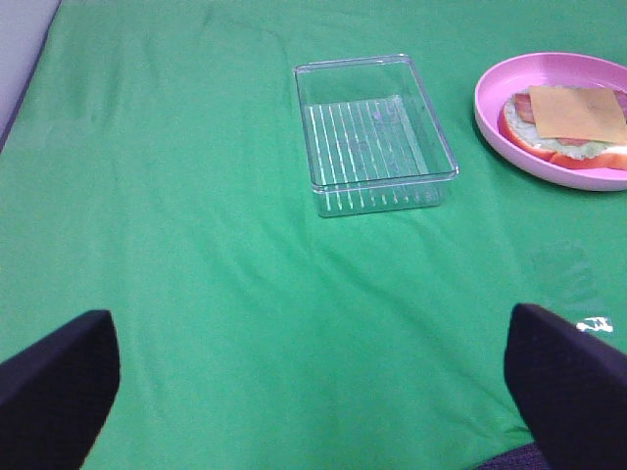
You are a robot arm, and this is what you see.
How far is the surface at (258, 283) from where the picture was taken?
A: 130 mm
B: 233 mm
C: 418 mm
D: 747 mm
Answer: C
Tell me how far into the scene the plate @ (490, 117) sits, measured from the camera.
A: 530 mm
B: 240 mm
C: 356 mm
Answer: A
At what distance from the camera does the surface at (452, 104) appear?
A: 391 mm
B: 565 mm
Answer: B
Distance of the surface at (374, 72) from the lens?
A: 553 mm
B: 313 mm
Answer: A
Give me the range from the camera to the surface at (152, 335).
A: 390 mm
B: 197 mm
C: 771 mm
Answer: A
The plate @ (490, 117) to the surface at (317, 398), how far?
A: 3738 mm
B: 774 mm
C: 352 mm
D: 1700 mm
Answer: C
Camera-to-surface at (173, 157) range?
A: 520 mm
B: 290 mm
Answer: A
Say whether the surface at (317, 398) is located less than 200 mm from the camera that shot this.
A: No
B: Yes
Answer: A
